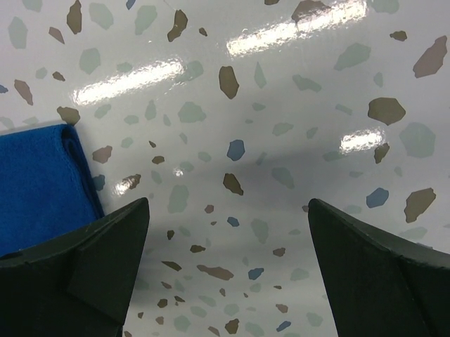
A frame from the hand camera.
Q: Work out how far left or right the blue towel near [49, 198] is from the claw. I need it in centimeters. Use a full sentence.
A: Measured sideways from the fingers, the position of the blue towel near [49, 198] is 14.9 cm left.
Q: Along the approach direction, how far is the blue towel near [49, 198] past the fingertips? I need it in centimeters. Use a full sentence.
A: For the fingertips to be even with the blue towel near [49, 198], the arm must advance 4.7 cm.
